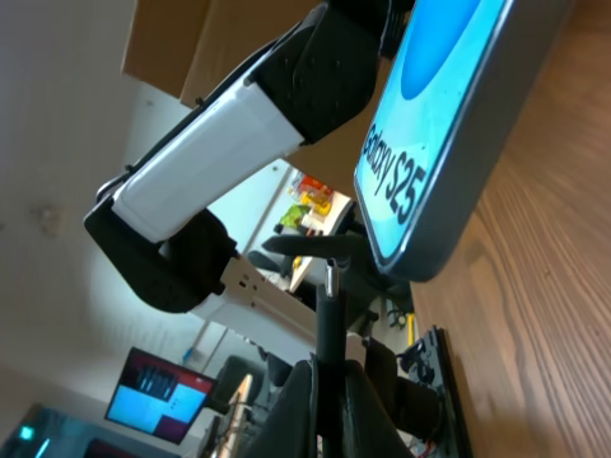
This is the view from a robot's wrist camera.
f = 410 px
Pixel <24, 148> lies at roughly 2.62 m from the camera.
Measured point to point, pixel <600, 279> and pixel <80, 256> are 3.11 m apart.
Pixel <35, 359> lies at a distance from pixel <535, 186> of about 3.75 m.
